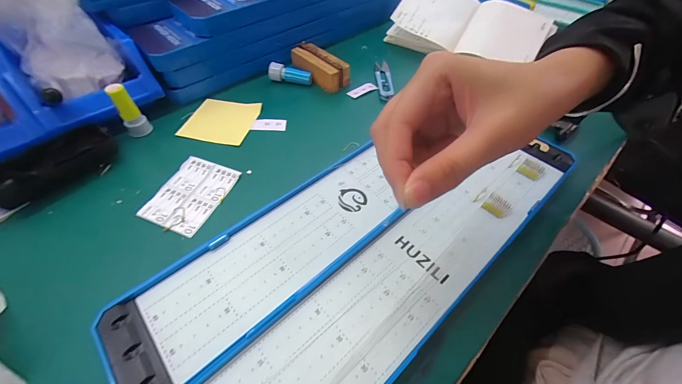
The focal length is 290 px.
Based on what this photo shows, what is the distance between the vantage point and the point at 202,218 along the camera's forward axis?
0.937 feet

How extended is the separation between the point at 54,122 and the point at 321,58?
32.3cm

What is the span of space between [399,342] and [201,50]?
39.8 centimetres

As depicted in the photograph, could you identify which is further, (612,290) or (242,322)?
(612,290)

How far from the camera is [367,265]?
25.3 cm

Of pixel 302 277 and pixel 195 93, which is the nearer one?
pixel 302 277

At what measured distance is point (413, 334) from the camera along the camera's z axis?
21.8 centimetres

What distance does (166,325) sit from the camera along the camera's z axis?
0.722ft

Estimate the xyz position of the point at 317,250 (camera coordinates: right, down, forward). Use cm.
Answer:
(-2.1, 5.2, 26.1)

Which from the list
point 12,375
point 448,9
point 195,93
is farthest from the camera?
point 448,9

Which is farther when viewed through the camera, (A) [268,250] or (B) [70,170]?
(B) [70,170]

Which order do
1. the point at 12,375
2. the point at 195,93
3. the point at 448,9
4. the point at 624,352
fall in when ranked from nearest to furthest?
the point at 12,375, the point at 624,352, the point at 195,93, the point at 448,9

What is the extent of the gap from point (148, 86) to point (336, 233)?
0.301 metres

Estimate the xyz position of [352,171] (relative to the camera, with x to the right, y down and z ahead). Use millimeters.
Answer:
(13, -22, 321)

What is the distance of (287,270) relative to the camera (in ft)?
0.815

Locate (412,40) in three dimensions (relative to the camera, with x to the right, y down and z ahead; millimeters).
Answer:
(121, -255, 493)

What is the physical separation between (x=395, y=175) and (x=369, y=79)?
446mm

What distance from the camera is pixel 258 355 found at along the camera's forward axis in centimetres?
20.9

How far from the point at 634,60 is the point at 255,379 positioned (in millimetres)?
324

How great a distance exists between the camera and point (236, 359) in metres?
0.207

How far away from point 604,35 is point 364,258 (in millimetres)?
223

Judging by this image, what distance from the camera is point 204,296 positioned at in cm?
23.3

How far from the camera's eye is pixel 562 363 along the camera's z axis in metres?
0.292
